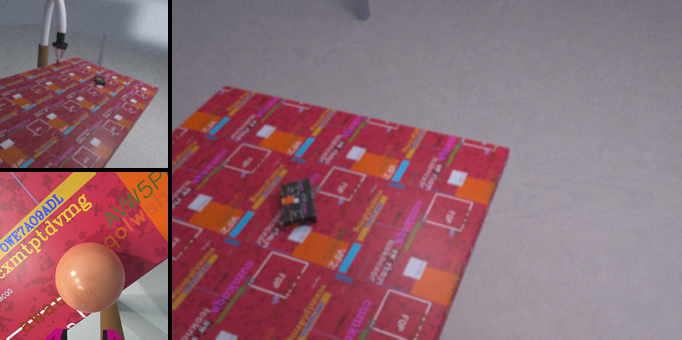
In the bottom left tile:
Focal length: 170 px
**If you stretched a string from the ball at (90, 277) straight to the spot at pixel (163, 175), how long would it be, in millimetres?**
84 millimetres.

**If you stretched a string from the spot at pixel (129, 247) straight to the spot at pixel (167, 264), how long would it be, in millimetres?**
813 millimetres.

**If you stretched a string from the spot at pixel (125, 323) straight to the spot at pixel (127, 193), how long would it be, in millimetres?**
932 millimetres.

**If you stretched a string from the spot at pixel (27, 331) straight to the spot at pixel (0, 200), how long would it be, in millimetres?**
105 millimetres.

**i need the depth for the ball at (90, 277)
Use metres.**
0.086 metres.

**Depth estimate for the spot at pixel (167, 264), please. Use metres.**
0.836 metres.

